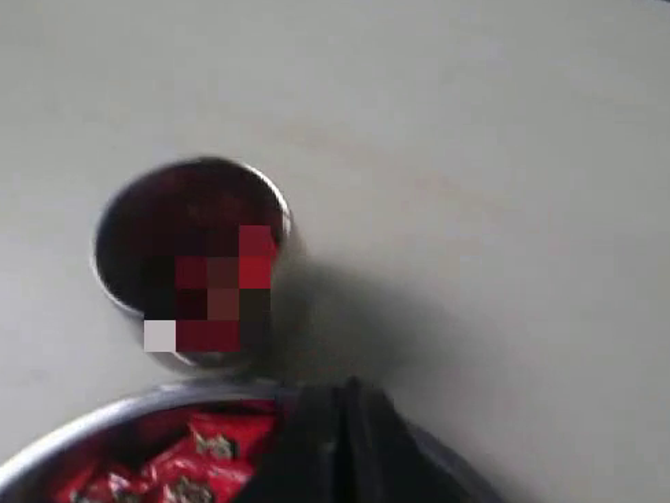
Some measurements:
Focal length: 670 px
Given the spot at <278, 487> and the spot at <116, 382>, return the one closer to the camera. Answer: The spot at <278, 487>.
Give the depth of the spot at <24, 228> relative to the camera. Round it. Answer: 32 centimetres.
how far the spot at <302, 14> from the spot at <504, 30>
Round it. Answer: 11 centimetres.
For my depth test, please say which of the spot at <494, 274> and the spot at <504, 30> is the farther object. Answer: The spot at <504, 30>.
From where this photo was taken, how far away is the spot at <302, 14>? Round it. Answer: 38 centimetres.
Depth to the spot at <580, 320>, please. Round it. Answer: 28 centimetres.
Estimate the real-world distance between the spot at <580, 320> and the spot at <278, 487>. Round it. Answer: 23 centimetres.
